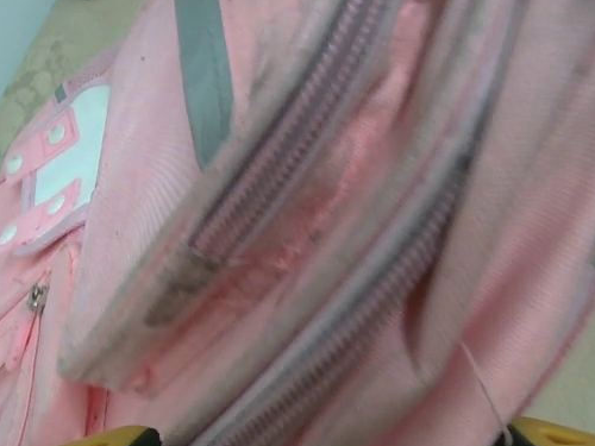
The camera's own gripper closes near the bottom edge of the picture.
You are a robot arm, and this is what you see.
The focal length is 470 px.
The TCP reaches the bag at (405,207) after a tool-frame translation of 1.4 centimeters right, 4.7 centimeters up and 0.7 centimeters forward.
